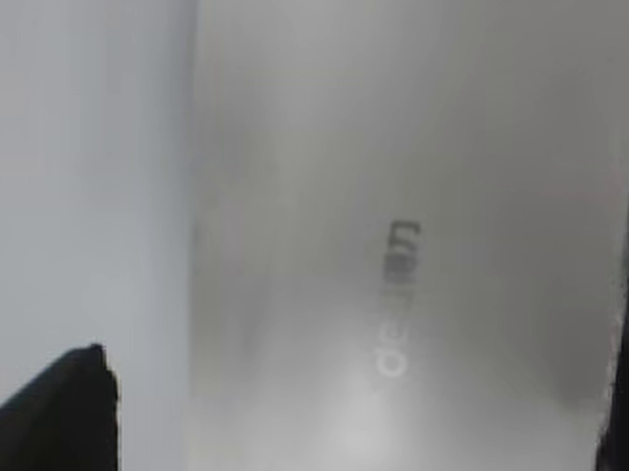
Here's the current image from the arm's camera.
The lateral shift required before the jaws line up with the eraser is 1 cm to the right.
